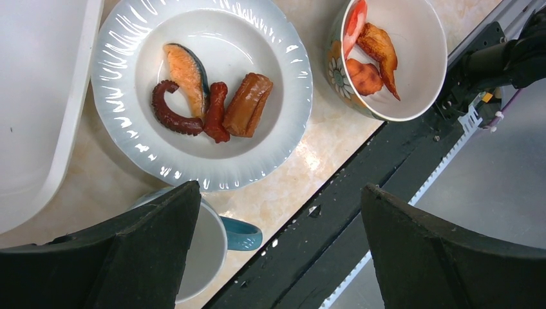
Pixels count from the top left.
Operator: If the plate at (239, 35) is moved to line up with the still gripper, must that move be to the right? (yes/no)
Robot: Yes
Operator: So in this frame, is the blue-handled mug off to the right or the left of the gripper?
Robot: Left
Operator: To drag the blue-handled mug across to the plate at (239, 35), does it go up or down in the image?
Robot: Up
